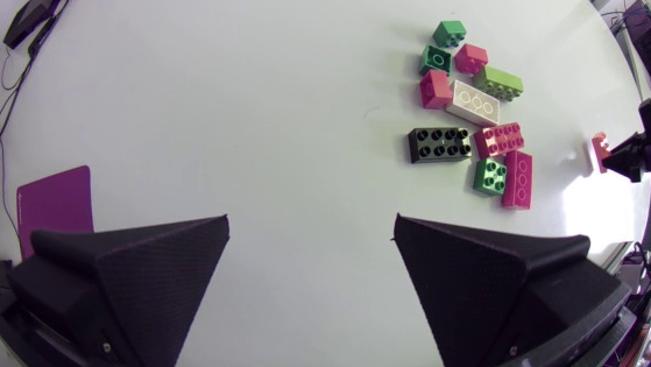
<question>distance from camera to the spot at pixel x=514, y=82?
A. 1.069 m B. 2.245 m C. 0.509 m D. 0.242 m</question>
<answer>D</answer>
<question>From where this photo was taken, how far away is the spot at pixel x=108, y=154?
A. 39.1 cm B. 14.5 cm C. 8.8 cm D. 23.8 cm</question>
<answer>D</answer>
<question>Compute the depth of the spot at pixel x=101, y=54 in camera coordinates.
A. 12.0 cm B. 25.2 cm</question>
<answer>B</answer>
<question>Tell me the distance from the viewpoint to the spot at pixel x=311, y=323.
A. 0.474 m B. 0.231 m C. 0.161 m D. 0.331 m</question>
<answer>B</answer>
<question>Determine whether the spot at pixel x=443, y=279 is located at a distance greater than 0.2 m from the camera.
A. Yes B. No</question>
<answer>B</answer>
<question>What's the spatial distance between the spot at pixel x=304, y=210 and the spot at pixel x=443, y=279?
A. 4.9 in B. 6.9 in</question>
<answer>B</answer>
